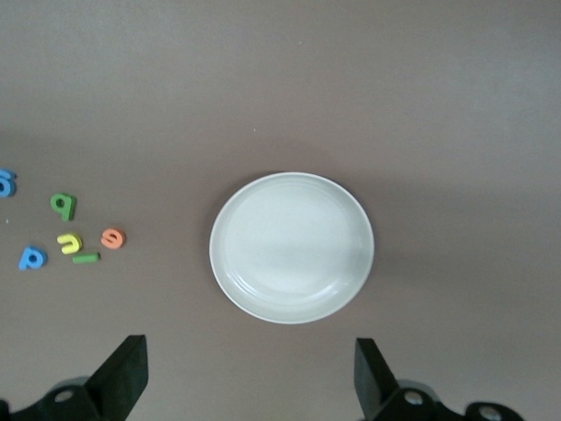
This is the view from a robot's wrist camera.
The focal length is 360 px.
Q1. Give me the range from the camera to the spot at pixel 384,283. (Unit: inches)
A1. 18.7 inches.

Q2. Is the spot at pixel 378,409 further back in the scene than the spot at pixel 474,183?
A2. No.

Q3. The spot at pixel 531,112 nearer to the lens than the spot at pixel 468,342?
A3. Yes.

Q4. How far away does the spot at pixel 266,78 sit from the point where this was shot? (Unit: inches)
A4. 15.7 inches.

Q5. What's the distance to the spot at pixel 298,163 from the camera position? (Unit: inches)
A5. 16.8 inches.

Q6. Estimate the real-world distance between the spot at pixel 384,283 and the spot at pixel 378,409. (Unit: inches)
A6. 14.9 inches.

